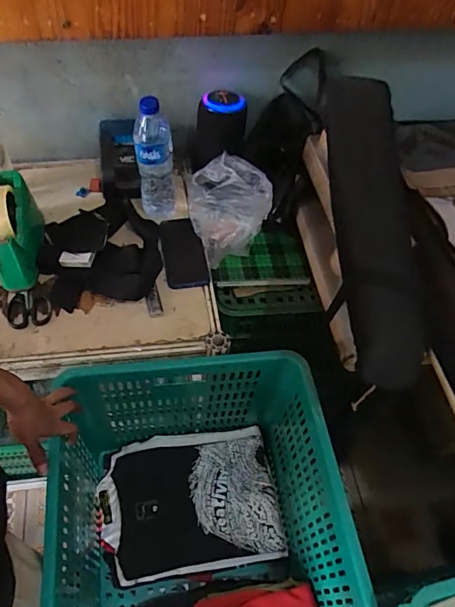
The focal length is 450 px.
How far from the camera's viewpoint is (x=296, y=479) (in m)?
0.776

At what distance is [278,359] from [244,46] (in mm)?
585

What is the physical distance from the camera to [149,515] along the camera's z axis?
0.818 meters

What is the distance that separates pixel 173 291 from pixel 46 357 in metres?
0.247

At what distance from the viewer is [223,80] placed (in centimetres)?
95.0

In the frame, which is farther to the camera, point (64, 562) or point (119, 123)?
point (119, 123)

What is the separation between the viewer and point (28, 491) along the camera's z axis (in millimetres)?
1240

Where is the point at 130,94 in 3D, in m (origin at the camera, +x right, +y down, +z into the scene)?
(-0.204, -0.424, 0.949)

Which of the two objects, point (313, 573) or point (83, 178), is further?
point (83, 178)

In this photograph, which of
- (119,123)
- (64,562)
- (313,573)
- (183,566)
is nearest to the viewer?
(64,562)

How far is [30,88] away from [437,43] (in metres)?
0.801

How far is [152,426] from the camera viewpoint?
90.7cm

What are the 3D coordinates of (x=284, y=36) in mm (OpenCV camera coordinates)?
(99, -485, 890)

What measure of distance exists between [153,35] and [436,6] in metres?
0.493

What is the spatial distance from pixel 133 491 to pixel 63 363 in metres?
0.311

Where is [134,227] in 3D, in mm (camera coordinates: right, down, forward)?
(-186, -145, 881)

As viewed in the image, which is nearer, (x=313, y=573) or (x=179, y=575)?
(x=313, y=573)

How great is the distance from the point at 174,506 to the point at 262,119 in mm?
822

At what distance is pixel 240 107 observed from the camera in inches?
36.46

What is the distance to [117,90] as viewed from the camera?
3.081 ft

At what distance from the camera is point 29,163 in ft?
3.239

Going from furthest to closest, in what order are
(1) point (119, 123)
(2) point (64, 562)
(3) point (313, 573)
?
(1) point (119, 123), (3) point (313, 573), (2) point (64, 562)

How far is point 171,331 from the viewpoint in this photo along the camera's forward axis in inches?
29.52
